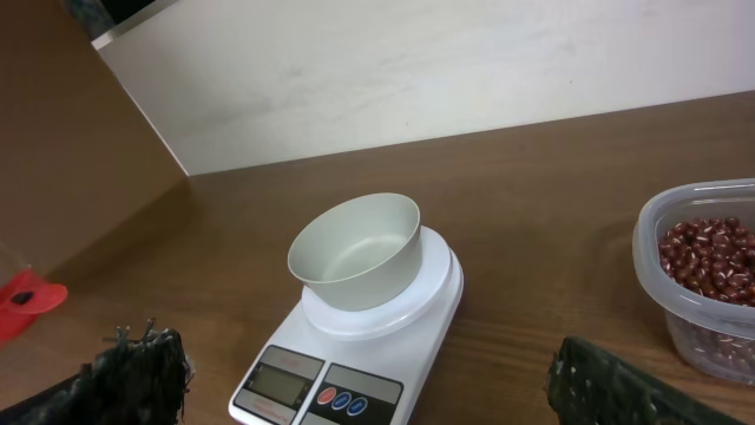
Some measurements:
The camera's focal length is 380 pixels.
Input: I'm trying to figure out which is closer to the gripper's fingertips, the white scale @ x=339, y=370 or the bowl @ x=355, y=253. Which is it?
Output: The white scale.
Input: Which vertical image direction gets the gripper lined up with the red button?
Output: Down.
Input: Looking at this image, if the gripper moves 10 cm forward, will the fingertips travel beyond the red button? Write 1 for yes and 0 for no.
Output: 0
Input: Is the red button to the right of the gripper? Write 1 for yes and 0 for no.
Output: 0
